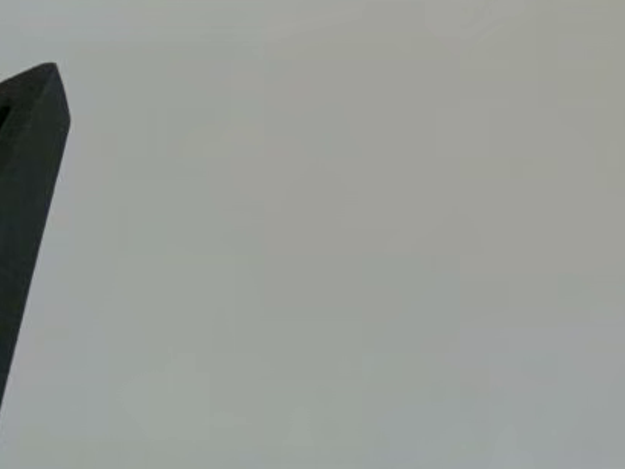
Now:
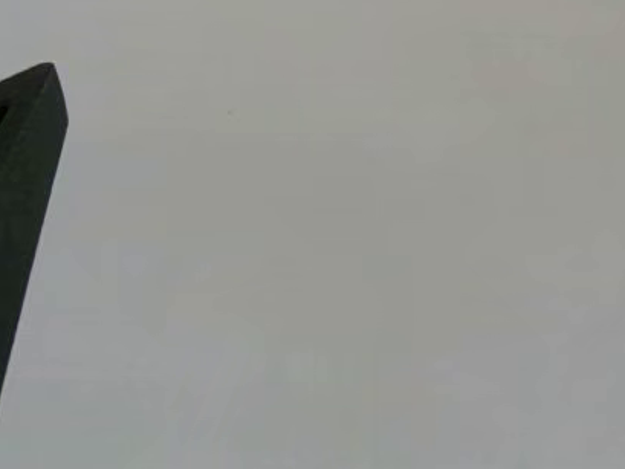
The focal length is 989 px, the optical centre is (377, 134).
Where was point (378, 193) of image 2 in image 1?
[358, 249]
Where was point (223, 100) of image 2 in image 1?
[218, 157]
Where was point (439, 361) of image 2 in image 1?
[411, 411]
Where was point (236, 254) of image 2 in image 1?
[233, 312]
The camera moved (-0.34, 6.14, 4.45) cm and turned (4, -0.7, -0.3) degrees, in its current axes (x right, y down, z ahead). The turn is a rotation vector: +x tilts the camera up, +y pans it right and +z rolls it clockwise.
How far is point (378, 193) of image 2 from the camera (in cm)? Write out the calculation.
Same point in image 1: (358, 249)
Lens distortion: small
With the camera's turn undone = (358, 249) rotated by (-4, 0.7, 0.3) degrees = (369, 320)
Shift in y = 320 - 193 = 127 px
Pixels from centre = 320 - 134 = 186 px
Depth = (focal length * move down - pixels from centre * move ahead) / shift = (989 * 6.14 - 186 * 4.45) / 127 = (6072.46 - 827.7) / 127 = 5244.76 / 127 = 41.3 cm
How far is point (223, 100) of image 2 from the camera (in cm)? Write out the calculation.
Same point in image 1: (218, 157)
Lens distortion: small
With the camera's turn undone = (218, 157) rotated by (-4, 0.7, 0.3) degrees = (229, 225)
Shift in y = 225 - 100 = 125 px
Pixels from centre = 225 - 134 = 91 px
Depth = (focal length * move down - pixels from centre * move ahead) / shift = (989 * 6.14 - 91 * 4.45) / 125 = (6072.46 - 404.95) / 125 = 5667.51 / 125 = 45.3 cm
